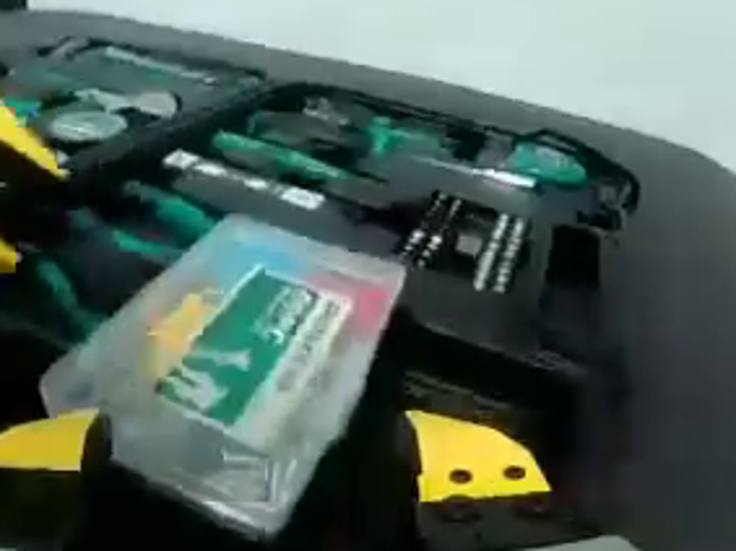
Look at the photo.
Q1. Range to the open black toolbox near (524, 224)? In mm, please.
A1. 300

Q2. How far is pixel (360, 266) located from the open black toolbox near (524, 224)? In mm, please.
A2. 140

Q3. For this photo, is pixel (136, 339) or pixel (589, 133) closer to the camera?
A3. pixel (136, 339)

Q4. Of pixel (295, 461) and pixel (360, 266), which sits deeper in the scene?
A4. pixel (360, 266)

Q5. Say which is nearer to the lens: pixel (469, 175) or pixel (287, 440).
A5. pixel (287, 440)

